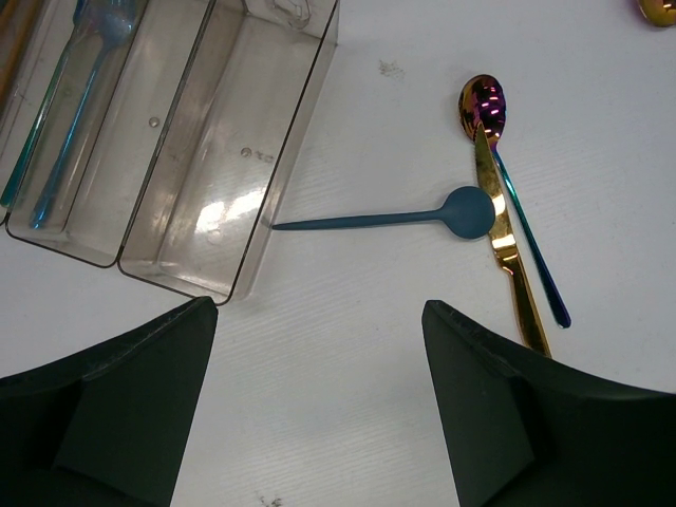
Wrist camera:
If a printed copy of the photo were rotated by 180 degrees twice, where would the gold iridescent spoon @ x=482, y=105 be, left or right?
Right.

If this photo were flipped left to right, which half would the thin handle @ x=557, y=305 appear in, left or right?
Left.

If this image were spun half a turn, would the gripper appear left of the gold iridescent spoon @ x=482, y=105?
No.

